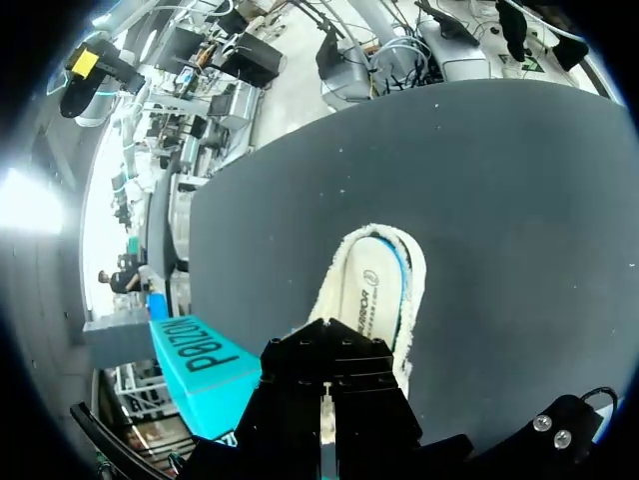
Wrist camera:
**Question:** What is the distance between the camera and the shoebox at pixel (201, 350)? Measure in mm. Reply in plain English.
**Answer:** The range from the camera to the shoebox at pixel (201, 350) is 327 millimeters.

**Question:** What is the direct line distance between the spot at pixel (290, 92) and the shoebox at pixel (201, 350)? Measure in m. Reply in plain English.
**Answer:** A straight line from the spot at pixel (290, 92) to the shoebox at pixel (201, 350) would be 1.865 meters long.

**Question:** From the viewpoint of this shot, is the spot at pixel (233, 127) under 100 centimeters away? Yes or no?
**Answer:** No

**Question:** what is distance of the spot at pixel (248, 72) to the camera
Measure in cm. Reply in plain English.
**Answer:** Seen from the camera, the spot at pixel (248, 72) lies at a depth of 142.3 centimeters.

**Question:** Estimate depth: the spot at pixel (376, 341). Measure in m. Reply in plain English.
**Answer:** The range from the camera to the spot at pixel (376, 341) is 0.090 meters.

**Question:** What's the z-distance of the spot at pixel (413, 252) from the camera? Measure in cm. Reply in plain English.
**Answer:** Measured from the camera, the spot at pixel (413, 252) is 16.3 centimeters away.

